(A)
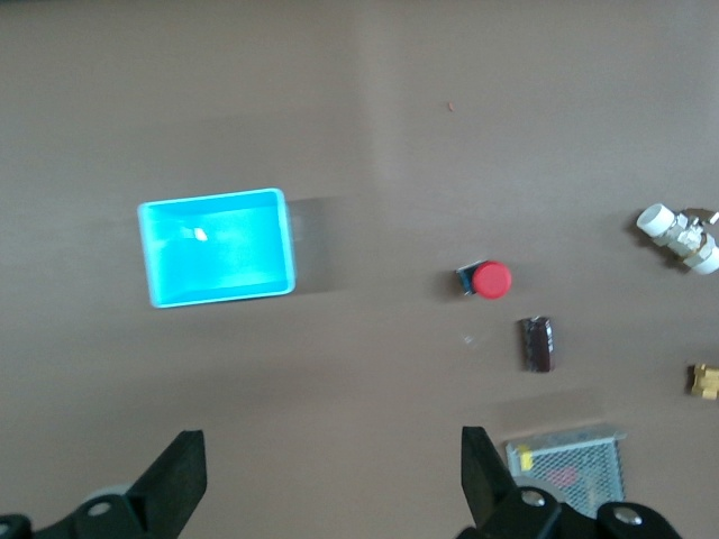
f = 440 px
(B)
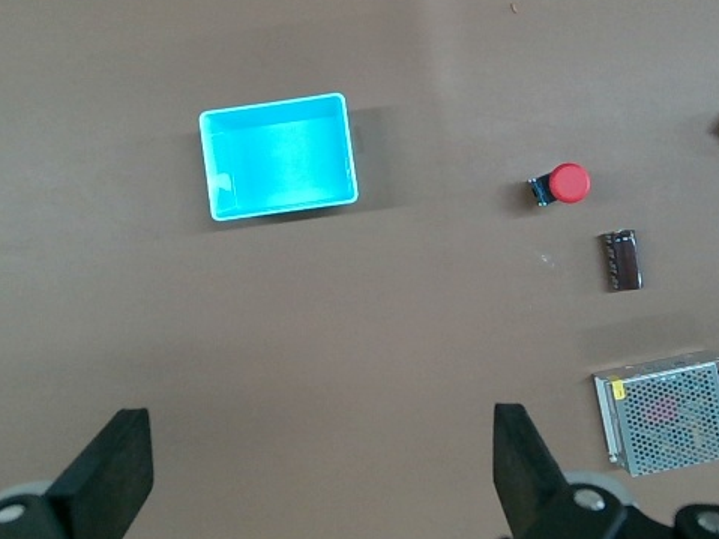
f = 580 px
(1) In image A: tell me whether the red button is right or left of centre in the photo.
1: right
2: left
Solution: 1
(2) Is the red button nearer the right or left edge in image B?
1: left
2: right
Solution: 2
